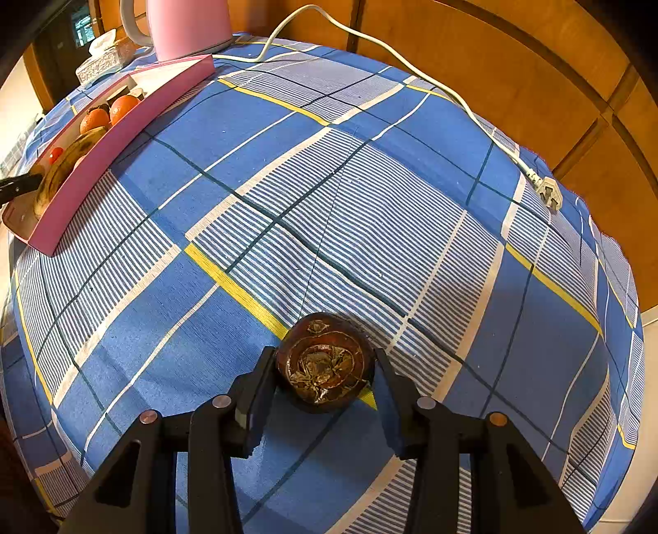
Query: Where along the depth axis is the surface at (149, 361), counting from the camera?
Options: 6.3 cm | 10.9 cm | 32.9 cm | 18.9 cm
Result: 10.9 cm
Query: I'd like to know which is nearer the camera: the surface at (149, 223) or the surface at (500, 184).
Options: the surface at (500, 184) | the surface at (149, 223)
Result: the surface at (149, 223)
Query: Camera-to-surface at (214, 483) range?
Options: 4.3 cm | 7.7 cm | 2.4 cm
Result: 4.3 cm
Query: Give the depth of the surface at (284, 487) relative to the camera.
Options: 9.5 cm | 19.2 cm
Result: 9.5 cm
